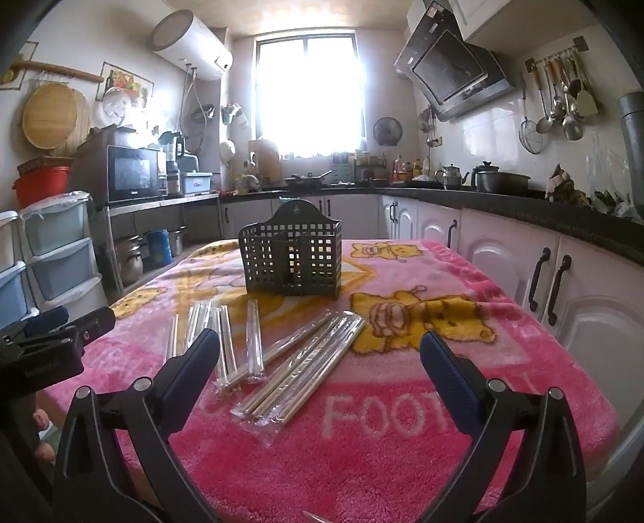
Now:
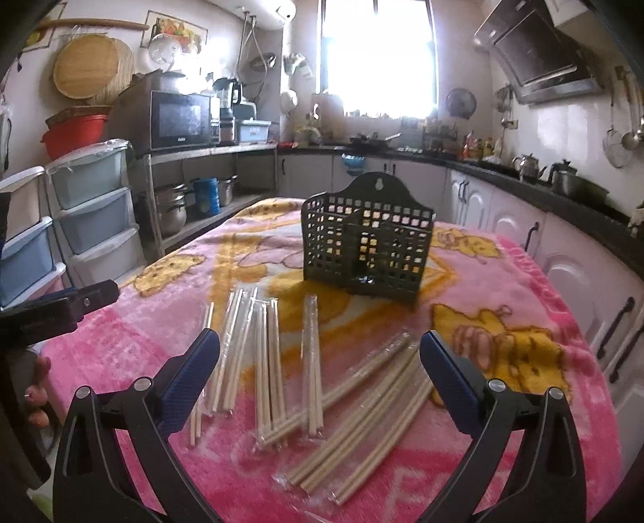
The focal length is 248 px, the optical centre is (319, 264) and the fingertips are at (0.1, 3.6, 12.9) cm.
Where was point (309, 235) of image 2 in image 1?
[247, 256]
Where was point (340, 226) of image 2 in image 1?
[269, 245]
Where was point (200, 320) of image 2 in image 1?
[169, 327]
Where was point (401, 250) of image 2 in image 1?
[319, 256]
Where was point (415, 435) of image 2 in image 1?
[340, 373]
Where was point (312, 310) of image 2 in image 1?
[254, 308]
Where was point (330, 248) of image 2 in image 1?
[264, 264]
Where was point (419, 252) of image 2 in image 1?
[330, 253]
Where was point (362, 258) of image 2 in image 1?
[292, 270]
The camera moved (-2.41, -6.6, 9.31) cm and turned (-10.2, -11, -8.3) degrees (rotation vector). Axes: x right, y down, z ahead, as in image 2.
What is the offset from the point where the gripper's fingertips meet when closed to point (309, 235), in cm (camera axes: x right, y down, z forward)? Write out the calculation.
Same point in image 1: (247, 256)
Lens distortion: small
With the camera's turn undone = (247, 256) rotated by (10.2, 11, 8.3) degrees = (300, 205)
Disparity in y = 205 - 235 = -30 px
Pixels from centre = 205 - 264 = -59 px
Depth = (focal length × move down - pixels from centre × move ahead) / disparity = (248 × (-6.6) - (-59) × 9.31) / (-30) = (-1636.8 - (-549.29)) / (-30) = -1087.51 / (-30) = 36.3 cm
Right of the camera = (x - centre x) × depth / focal length = (309 - 319) × 36.3 / 248 = -1.5 cm
Down from the camera = (y - centre y) × depth / focal length = (235 - 264) × 36.3 / 248 = -4.2 cm
Offset = (right, down, depth) - fingertips = (-1.5, -4.2, 36.3) - (0.1, 3.6, 12.9) = (-1.6, -7.8, 23.4) cm
Between the fingers? no
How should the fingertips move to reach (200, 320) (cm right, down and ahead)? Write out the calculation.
Same point in image 1: (169, 327)
Lens distortion: large, but it has little effect on this depth
With the camera's turn undone = (169, 327) rotated by (10.2, 11, 8.3) degrees = (227, 262)
Disparity in y = 262 - 320 = -58 px
Pixels from centre = 262 - 264 = -2 px
Depth = (focal length × move down - pixels from centre × move ahead) / disparity = (248 × (-6.6) - (-2) × 9.31) / (-58) = (-1636.8 - (-18.62)) / (-58) = -1618.18 / (-58) = 27.9 cm
Right of the camera ≈ -15.0 cm
Down from the camera ≈ 7.0 cm
Offset = (right, down, depth) - fingertips = (-15.0, 7.0, 27.9) - (0.1, 3.6, 12.9) = (-15.1, 3.4, 15.0) cm
Between the fingers? no
